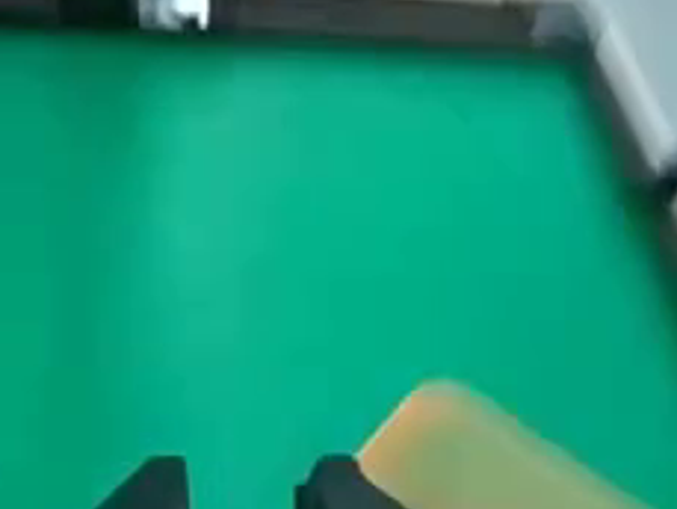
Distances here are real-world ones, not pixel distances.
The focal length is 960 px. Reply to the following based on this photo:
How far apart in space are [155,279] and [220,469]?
130 mm

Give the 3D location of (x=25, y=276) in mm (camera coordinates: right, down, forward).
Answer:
(-179, 12, 530)

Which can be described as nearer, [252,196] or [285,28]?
[252,196]

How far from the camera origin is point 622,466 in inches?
20.58

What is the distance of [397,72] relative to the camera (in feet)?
2.422

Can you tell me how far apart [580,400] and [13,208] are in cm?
34.4

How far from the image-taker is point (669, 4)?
2655mm

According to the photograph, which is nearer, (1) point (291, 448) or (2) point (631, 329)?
(1) point (291, 448)

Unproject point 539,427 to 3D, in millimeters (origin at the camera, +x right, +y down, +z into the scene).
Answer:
(103, 92, 531)

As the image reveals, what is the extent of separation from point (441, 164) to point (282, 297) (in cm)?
17.2

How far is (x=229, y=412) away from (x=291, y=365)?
0.048 m

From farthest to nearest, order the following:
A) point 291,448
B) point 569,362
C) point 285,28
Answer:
point 285,28, point 569,362, point 291,448

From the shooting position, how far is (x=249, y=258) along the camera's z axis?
22.63 inches

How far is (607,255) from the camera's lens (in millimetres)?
638

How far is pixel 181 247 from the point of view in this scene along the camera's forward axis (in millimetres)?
570

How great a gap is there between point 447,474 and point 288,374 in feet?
0.345

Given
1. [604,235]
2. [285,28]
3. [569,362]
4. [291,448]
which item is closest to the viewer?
[291,448]

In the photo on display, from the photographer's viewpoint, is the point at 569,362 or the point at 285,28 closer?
the point at 569,362

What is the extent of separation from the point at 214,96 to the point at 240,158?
68 millimetres

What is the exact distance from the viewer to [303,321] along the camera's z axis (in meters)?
0.549

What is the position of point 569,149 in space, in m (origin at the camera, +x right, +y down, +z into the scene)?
(0.152, -0.070, 0.708)

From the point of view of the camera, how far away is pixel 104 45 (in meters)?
0.696

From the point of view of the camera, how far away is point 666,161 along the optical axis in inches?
26.62
